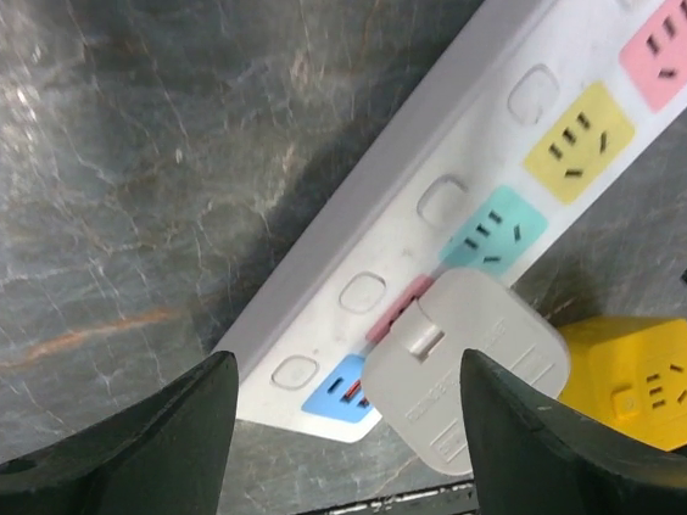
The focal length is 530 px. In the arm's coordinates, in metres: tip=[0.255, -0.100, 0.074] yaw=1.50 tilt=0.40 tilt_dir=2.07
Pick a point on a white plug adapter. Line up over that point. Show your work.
White plug adapter: at (425, 392)
Going straight down, the gripper lands at: (305, 276)
Offset right in the image ≈ 0.034 m
Offset up in the image ≈ -0.037 m
Image right, in the arm's axes = (cos(yaw), sin(yaw)) = (cos(1.50), sin(1.50)) = (0.071, 0.997)
Image up, in the arm's axes = (-sin(yaw), cos(yaw)) = (-0.997, 0.071)
Move = offset right * image right + offset up * image up = 0.034 * (0.071, 0.997) + (-0.037) * (-0.997, 0.071) = (0.039, 0.031) m
Goal = tip + move = (0.255, -0.100) + (0.039, 0.031) = (0.294, -0.069) m
Distance to move = sqrt(0.039^2 + 0.031^2) = 0.050 m
Lined up before the move (within 0.02 m)? 0.050 >= 0.02, so no
